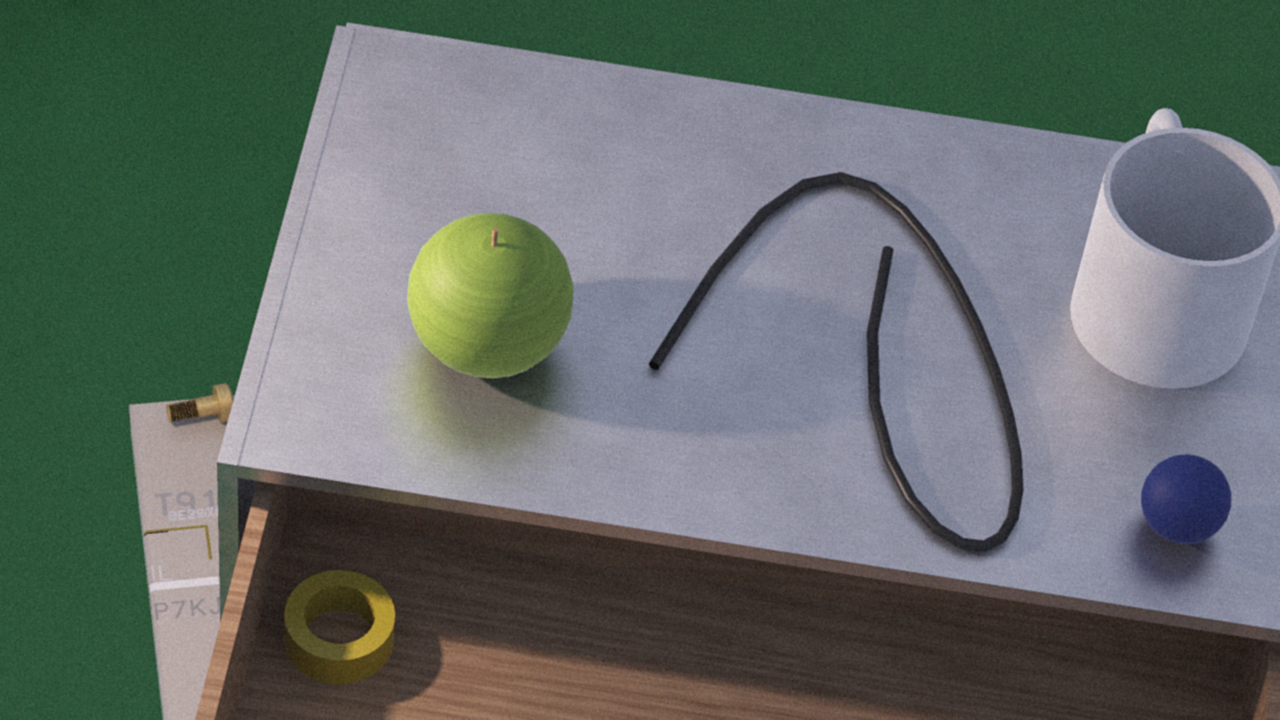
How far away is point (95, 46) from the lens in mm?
3384

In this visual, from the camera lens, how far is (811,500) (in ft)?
5.198

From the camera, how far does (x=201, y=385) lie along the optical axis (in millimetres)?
3132

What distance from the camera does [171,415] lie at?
2.120m

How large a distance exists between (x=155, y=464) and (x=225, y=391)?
6.0cm

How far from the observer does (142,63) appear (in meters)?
3.375

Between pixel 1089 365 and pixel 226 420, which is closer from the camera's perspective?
pixel 1089 365

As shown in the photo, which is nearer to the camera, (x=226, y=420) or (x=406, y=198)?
(x=406, y=198)

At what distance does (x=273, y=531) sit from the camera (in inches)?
63.70

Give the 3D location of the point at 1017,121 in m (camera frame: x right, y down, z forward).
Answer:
(0.363, -0.229, 3.417)

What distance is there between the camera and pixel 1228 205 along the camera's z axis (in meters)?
1.651

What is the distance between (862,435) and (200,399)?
62.9cm

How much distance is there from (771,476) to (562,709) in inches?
5.56

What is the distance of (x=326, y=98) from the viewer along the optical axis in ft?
5.632

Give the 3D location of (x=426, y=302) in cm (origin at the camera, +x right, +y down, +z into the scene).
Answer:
(-9.5, -2.5, 157.6)

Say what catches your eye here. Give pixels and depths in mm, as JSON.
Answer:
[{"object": "ball", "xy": [1186, 499], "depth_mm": 1556}]

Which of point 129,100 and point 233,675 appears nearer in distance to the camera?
point 233,675

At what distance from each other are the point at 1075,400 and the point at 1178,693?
143 millimetres
